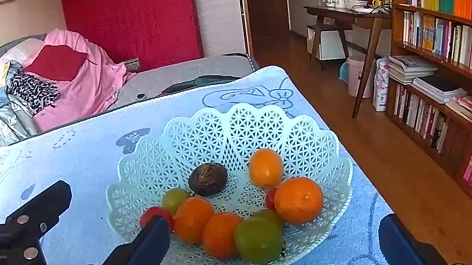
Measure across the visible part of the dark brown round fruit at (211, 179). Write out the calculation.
True size ≈ 3.9 cm
Edge pixels: (188, 179), (227, 179)
Apparent size = 227 - 188 = 39 px
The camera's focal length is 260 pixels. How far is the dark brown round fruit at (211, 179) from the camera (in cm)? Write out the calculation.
Distance from the camera = focal length · true size / apparent size = 260 · 3.9 / 39 = 26.0 cm
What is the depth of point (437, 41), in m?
1.169
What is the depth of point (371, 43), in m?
1.526
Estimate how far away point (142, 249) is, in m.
0.081
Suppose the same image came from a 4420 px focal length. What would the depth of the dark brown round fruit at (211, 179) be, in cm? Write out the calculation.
Distance from the camera = focal length · true size / apparent size = 4420 · 3.9 / 39 = 442.0 cm
